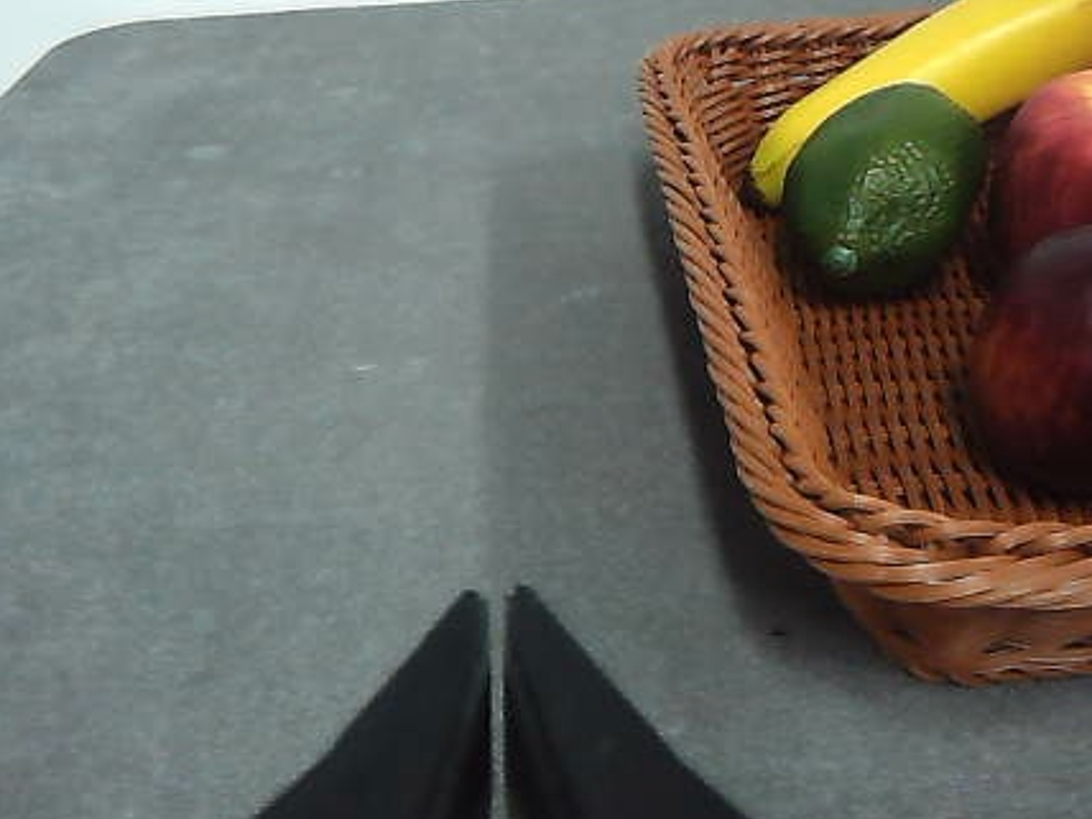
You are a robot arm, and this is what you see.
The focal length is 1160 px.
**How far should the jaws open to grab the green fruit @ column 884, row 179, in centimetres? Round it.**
5

